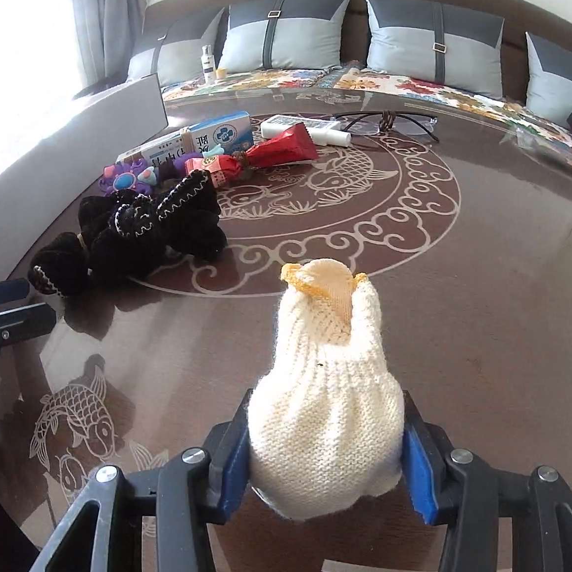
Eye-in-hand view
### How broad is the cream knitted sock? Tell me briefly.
1.9 inches wide.

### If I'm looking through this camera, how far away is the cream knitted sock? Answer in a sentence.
Its depth is about 3.6 inches.

